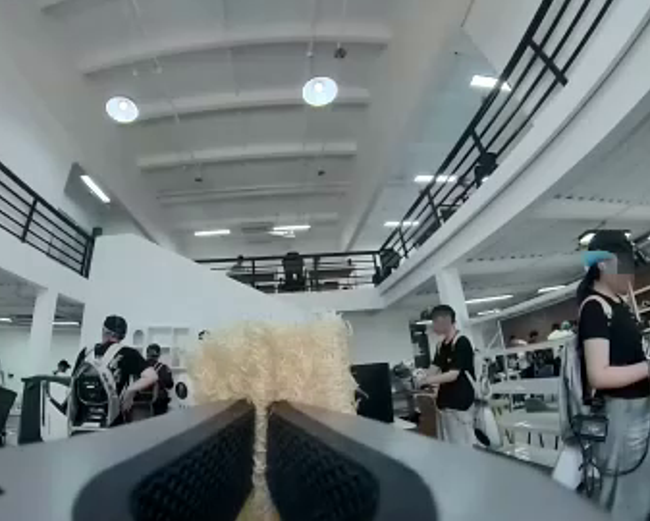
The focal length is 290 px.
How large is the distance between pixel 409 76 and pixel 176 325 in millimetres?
5457

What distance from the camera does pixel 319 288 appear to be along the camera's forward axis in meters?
6.420

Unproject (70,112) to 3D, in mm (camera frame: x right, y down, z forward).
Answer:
(-4324, -2644, 3500)

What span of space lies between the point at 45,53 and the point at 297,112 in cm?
485.3

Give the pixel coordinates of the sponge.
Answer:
(269, 361)

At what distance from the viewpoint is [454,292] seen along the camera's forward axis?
3922mm

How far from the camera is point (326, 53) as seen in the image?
180.79 inches

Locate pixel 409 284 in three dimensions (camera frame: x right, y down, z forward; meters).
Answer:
(1.470, 0.413, 5.039)

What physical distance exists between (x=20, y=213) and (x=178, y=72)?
3.571m

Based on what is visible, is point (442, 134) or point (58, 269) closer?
point (58, 269)

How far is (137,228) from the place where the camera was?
261.06 inches

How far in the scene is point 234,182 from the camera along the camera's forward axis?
719.7 cm

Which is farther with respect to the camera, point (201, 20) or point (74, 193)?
point (74, 193)

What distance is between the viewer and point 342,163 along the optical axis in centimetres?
728.1

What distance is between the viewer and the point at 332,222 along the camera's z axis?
934.5 cm

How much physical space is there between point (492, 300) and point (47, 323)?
7.957 m

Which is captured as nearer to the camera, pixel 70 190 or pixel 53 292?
pixel 53 292

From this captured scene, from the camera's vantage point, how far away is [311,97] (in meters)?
3.921
